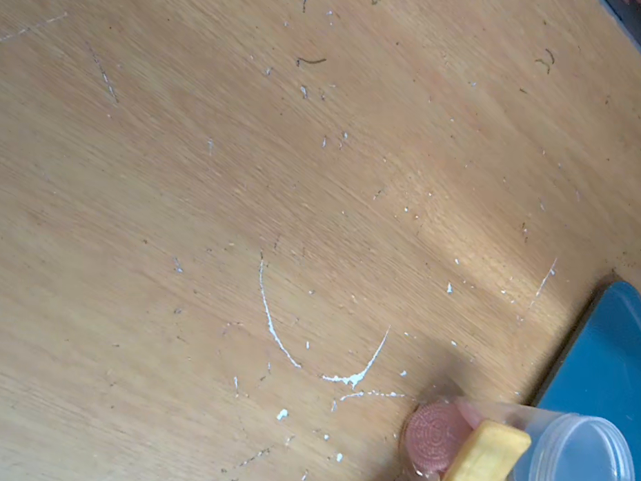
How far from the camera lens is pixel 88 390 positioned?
0.240 meters

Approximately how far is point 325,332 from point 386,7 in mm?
236

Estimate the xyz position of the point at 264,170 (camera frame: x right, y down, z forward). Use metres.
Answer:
(-0.033, -0.040, 0.299)

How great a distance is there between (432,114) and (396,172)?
0.061 metres

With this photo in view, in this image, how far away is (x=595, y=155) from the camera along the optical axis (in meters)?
0.437

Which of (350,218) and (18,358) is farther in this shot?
(350,218)

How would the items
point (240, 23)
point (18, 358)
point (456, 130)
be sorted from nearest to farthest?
point (18, 358)
point (240, 23)
point (456, 130)

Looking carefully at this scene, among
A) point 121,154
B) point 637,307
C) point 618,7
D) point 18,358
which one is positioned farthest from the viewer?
point 618,7

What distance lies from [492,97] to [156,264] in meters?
0.298

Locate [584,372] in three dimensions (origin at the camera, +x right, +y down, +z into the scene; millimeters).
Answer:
(229, 108, 374)

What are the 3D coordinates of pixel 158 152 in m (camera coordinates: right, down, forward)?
(-0.089, -0.045, 0.276)

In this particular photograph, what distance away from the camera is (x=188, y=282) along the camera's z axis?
10.57 inches

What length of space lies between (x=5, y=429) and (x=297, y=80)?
244mm

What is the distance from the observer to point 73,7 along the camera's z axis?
27.4cm

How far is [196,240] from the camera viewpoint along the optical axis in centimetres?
27.5

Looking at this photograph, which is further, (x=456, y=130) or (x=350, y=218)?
(x=456, y=130)

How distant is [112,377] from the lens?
245 mm

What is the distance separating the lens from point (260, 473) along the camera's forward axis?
0.264m

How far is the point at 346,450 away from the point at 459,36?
1.042 feet

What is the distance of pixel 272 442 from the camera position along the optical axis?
0.884 ft

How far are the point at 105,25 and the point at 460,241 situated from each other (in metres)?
0.263

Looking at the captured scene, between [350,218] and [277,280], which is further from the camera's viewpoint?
[350,218]

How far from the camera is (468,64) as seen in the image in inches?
15.31
